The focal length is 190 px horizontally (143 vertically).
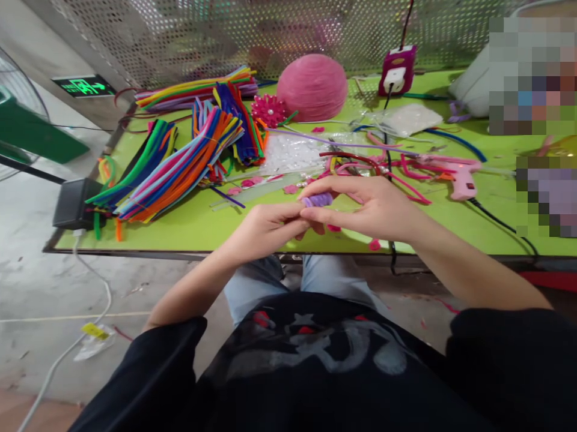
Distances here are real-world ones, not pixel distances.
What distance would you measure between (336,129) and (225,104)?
26.2cm

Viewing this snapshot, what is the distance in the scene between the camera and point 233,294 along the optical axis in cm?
53.2

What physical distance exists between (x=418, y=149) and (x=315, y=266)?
1.495 feet

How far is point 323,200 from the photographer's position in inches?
7.53

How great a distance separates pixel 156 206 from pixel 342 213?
12.36 inches

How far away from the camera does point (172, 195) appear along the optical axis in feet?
1.05

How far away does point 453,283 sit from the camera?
240mm

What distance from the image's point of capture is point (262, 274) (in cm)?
59.0

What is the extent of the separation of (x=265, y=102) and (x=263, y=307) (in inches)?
21.87

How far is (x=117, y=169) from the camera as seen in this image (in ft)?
1.37

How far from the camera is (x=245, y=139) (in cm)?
37.8

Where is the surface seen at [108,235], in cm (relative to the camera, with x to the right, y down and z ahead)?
(-34.1, 5.0, 33.9)

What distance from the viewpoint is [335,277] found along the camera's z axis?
538 millimetres

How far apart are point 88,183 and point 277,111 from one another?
436mm

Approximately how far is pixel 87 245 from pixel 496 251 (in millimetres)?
699

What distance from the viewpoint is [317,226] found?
21.4 cm

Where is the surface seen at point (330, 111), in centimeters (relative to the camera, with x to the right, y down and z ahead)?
(9.3, -31.0, 43.0)

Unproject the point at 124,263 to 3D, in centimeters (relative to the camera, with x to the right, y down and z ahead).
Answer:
(-105.9, 41.0, 115.6)
